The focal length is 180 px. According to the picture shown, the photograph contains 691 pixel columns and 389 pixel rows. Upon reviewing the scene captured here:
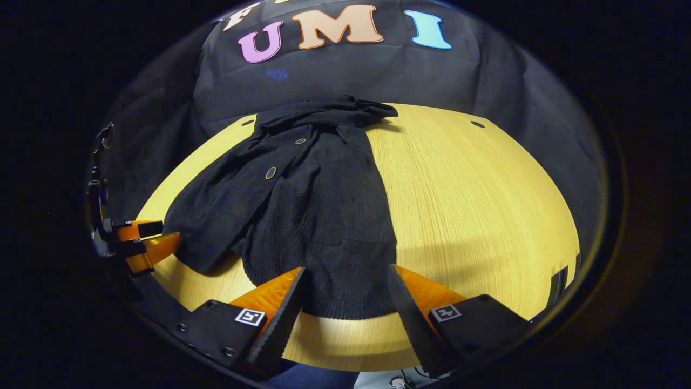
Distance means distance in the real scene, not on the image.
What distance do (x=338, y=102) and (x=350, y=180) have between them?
11.05 inches

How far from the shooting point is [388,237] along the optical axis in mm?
172

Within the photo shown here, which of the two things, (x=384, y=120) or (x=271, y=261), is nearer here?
(x=271, y=261)

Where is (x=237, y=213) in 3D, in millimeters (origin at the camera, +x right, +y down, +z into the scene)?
(-130, 3, 193)

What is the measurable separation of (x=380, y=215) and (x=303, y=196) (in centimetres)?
9.1

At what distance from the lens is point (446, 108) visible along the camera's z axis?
1.683 feet

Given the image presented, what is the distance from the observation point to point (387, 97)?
561 millimetres

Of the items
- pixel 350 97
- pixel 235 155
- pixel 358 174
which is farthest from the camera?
pixel 350 97

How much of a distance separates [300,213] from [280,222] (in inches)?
0.97

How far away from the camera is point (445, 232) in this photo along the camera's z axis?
16.9 cm

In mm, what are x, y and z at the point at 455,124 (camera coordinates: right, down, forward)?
(328, -286, 380)

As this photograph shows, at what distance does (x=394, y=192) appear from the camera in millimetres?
216

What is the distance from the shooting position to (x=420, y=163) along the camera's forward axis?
25.4 centimetres

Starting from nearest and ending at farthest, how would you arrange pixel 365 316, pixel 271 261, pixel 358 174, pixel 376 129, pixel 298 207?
1. pixel 365 316
2. pixel 271 261
3. pixel 298 207
4. pixel 358 174
5. pixel 376 129

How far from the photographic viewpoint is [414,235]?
0.172 metres

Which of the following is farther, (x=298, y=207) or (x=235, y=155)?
(x=235, y=155)

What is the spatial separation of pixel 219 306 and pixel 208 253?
0.440 feet

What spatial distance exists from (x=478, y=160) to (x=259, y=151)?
42.1cm

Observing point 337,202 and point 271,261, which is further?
point 337,202

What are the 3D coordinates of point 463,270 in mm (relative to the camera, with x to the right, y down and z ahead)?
(121, 66, 137)

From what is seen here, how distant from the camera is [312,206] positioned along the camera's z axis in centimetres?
20.2

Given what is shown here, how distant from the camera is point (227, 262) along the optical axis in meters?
0.165
